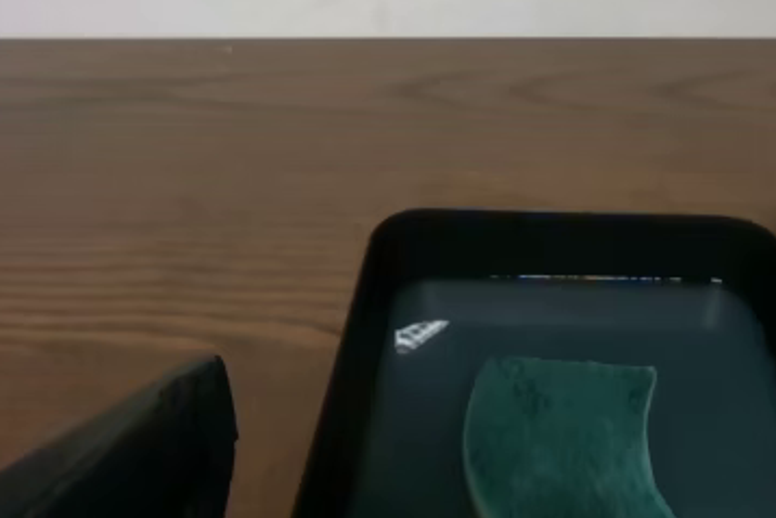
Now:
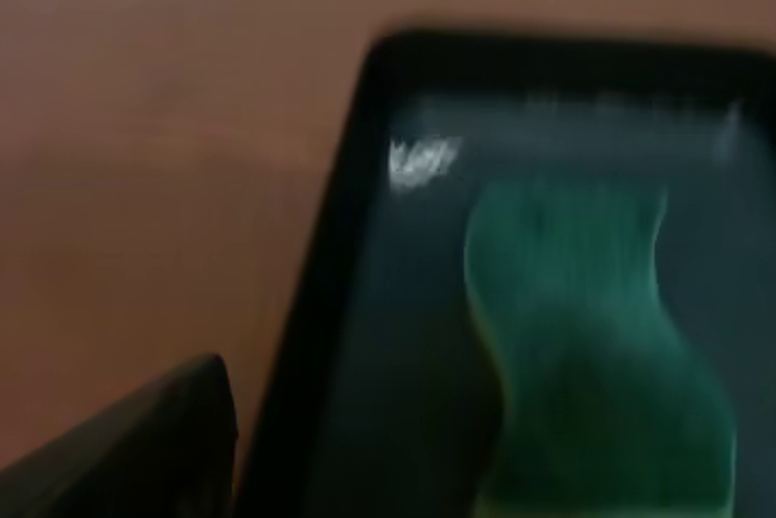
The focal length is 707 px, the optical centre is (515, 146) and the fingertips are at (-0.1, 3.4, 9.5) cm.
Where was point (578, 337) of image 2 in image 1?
out of view
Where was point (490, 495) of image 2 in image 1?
out of view
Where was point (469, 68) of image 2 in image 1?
[465, 249]
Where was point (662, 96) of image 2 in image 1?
[648, 267]
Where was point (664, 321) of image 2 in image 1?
[659, 500]
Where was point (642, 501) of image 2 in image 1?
out of view
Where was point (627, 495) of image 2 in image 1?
out of view
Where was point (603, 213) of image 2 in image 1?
[595, 387]
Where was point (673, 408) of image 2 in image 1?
out of view
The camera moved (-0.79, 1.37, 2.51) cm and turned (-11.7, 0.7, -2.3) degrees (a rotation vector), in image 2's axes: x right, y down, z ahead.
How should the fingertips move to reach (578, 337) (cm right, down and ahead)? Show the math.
Same point in image 1: out of view, so can't triangulate
Estimated depth ≈ 21.7 cm
Right of the camera = (x - centre x) · depth / focal length = (578 - 515) · 21.7 / 707 = 1.9 cm
Down from the camera = (y - centre y) · depth / focal length = (337 - 146) · 21.7 / 707 = 5.9 cm
From the fingertips = (right, down, depth) - fingertips = (1.9, 5.9, 21.7) - (-0.1, 3.4, 9.5) = (2.0, 2.5, 12.2) cm
Is that point where the fingertips would close? no
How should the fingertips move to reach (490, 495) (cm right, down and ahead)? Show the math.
Same point in image 1: out of view, so can't triangulate
Estimated depth ≈ 19.0 cm
Right of the camera = (x - centre x) · depth / focal length = (490 - 515) · 19.0 / 707 = -0.7 cm
Down from the camera = (y - centre y) · depth / focal length = (495 - 146) · 19.0 / 707 = 9.4 cm
From the fingertips = (right, down, depth) - fingertips = (-0.7, 9.4, 19.0) - (-0.1, 3.4, 9.5) = (-0.6, 6.0, 9.5) cm
Is that point where the fingertips would close? no
